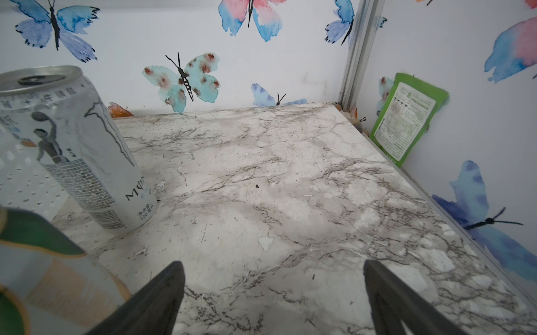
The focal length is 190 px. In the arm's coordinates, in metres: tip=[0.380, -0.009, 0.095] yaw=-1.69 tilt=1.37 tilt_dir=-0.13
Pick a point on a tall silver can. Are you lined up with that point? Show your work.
Tall silver can: pixel (54, 115)
Where the gripper would land if it went straight down: (268, 327)
Gap right in the image: about -0.145 m
Gap up in the image: about 0.073 m
Image right, in the arm's axes = (cos(yaw), sin(yaw)) = (cos(-1.69), sin(-1.69)) = (-0.119, -0.993)
Image up, in the arm's axes = (-sin(yaw), cos(yaw)) = (0.993, -0.119)
Move = gap right * image right + gap up * image up = -0.145 * (-0.119, -0.993) + 0.073 * (0.993, -0.119) = (0.090, 0.135) m
New position = tip + move = (0.380, -0.009) + (0.090, 0.135) = (0.470, 0.126) m
Length of the move = sqrt(0.090^2 + 0.135^2) = 0.162 m
Lined up (within 0.02 m)? 0.162 >= 0.02, so no
